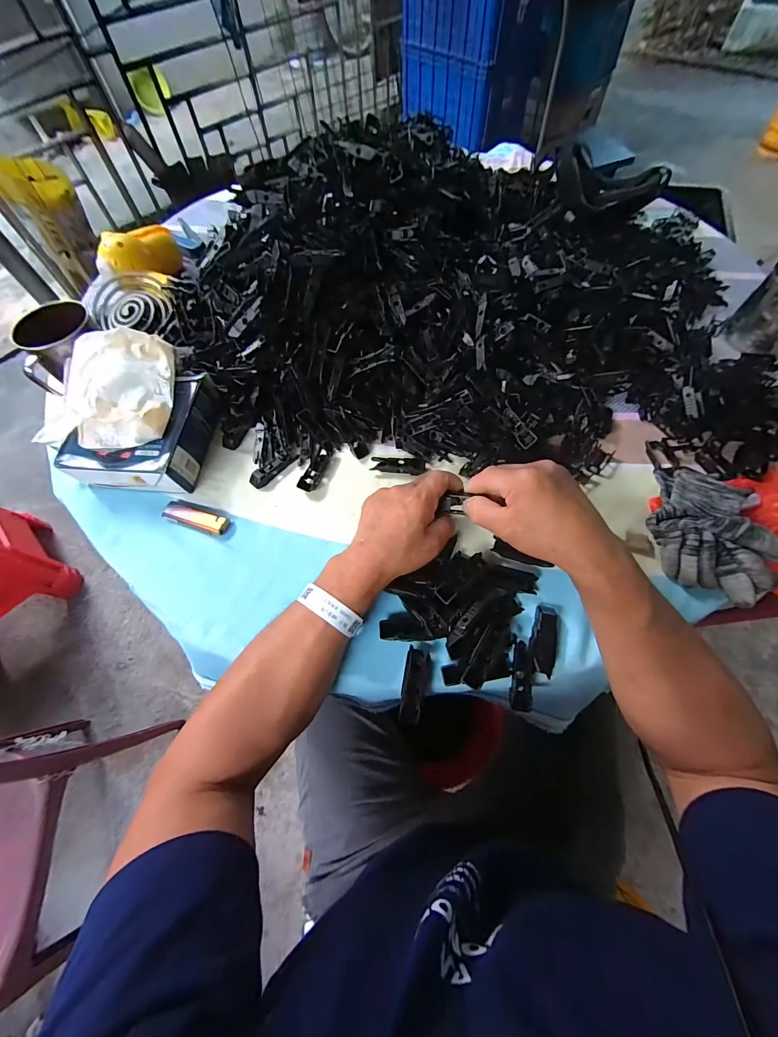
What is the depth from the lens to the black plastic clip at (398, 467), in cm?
44.7
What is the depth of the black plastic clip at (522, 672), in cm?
34.7
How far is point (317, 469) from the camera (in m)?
0.444
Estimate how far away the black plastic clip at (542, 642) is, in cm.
35.6
